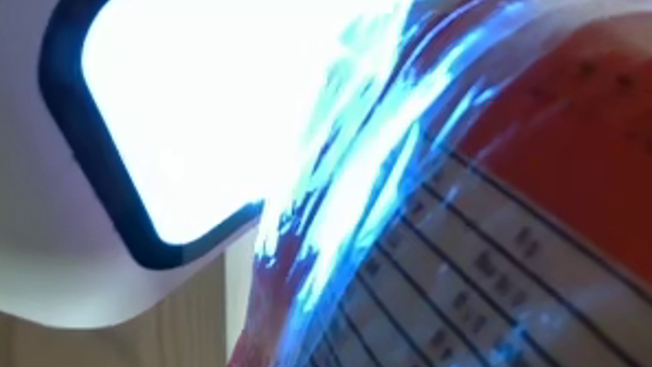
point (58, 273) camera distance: 11.8cm
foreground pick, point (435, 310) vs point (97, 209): point (435, 310)
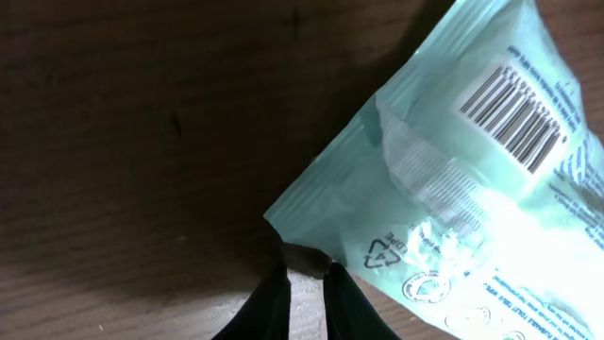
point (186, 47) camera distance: 7.0cm
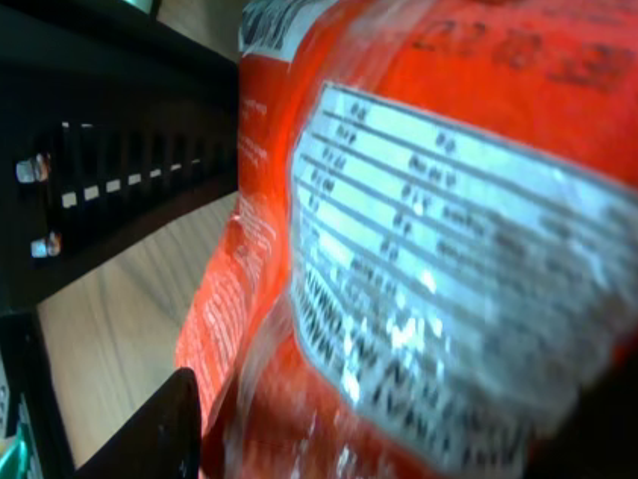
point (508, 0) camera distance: 6.8cm
